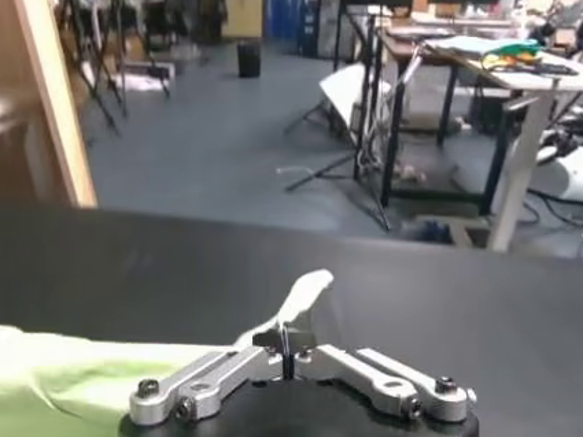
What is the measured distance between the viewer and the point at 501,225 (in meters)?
1.57

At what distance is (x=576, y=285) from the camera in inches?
17.77

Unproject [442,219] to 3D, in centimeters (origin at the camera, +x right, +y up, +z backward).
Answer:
(69.9, -0.8, -216.1)

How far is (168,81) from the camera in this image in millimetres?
4552

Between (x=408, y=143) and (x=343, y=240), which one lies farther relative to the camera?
(x=408, y=143)

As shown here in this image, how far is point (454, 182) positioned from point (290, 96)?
2141 millimetres

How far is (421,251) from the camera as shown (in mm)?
491

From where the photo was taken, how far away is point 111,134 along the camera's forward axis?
322.8 cm

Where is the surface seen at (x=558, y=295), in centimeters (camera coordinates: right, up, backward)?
(24.9, -7.2, -43.5)

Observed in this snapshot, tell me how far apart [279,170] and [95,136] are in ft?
4.79

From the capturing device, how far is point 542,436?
11.95 inches

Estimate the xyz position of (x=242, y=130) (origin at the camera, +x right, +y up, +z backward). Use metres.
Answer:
(-0.374, 0.651, -3.362)

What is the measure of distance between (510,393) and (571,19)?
273.1 cm

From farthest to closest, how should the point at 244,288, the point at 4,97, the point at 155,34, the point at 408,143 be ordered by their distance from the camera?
the point at 155,34 → the point at 408,143 → the point at 4,97 → the point at 244,288

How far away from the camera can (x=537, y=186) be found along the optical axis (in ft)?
8.11

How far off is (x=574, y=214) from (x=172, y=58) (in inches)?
179.88

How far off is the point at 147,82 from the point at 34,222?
14.312 feet

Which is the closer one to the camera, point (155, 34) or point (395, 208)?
point (395, 208)

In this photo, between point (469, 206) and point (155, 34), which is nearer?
point (469, 206)

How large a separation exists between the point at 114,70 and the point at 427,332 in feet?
15.86

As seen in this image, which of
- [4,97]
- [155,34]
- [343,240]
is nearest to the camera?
[343,240]

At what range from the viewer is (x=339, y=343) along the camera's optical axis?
36.9cm

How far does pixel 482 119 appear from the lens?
3562mm
